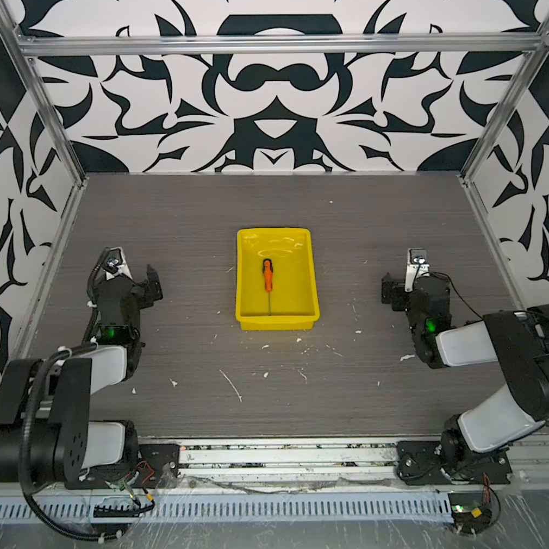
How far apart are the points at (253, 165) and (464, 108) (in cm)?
61.0
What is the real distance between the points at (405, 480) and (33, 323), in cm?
86.0
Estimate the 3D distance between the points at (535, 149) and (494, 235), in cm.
27.1
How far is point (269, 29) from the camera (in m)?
0.95
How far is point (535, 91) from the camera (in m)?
1.00
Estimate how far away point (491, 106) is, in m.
1.11
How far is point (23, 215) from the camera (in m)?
1.01
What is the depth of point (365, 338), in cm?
91.6
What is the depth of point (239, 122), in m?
1.14
